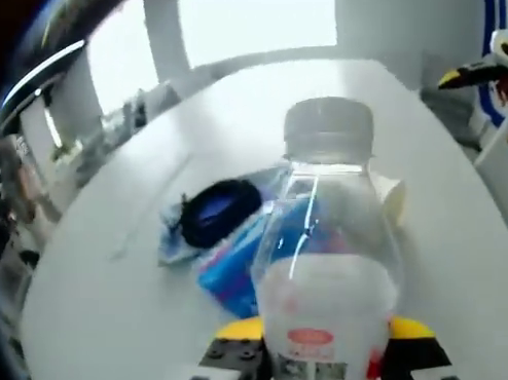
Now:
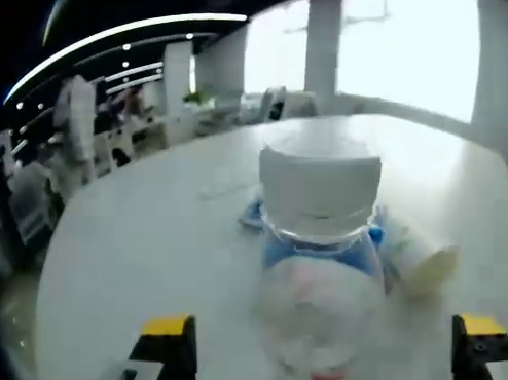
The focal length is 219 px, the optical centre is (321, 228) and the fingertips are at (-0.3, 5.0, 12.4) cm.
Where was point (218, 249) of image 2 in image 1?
[154, 304]
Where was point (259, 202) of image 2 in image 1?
[173, 226]
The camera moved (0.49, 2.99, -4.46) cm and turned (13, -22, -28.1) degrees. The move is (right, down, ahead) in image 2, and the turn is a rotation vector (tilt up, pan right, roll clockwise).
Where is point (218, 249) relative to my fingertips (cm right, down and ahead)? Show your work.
Same point in image 1: (154, 304)
Lens distortion: too large to triangulate
Depth by eye ≈ 26.9 cm
Right of the camera ≈ -13.8 cm
Down from the camera ≈ 2.8 cm
Offset = (right, down, depth) - fingertips = (-13.8, 2.8, 26.9) - (-0.3, 5.0, 12.4) = (-13.5, -2.2, 14.5) cm
Is that point where the fingertips would close? no
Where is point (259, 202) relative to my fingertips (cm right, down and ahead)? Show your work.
Same point in image 1: (173, 226)
Lens distortion: too large to triangulate
Depth by eye ≈ 32.5 cm
Right of the camera ≈ -9.5 cm
Down from the camera ≈ -3.9 cm
Offset = (right, down, depth) - fingertips = (-9.5, -3.9, 32.5) - (-0.3, 5.0, 12.4) = (-9.2, -8.9, 20.1) cm
Is that point where the fingertips would close? no
